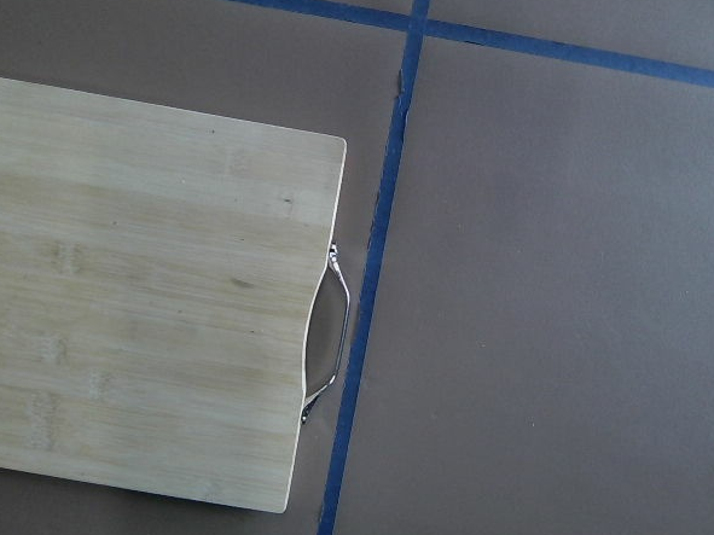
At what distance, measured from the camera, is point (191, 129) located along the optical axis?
1.141 feet

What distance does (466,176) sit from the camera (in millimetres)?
359

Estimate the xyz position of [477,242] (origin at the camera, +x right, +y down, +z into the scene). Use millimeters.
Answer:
(78, -16, 361)

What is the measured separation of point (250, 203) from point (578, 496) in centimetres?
28.8

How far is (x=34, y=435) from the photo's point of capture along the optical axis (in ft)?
1.173

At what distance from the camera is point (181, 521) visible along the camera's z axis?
369 millimetres

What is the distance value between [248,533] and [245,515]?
0.49 inches

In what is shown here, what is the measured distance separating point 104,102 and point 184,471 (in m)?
0.238

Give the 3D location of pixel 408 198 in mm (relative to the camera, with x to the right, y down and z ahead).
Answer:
(33, -44, 360)

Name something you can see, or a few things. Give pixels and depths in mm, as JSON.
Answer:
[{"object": "metal handle", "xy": [347, 306], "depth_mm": 361}]

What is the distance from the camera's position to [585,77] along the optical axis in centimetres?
35.6

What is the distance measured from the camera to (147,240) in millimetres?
350

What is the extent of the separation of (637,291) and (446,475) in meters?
0.174

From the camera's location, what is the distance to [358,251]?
361 millimetres

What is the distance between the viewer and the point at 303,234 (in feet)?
1.149
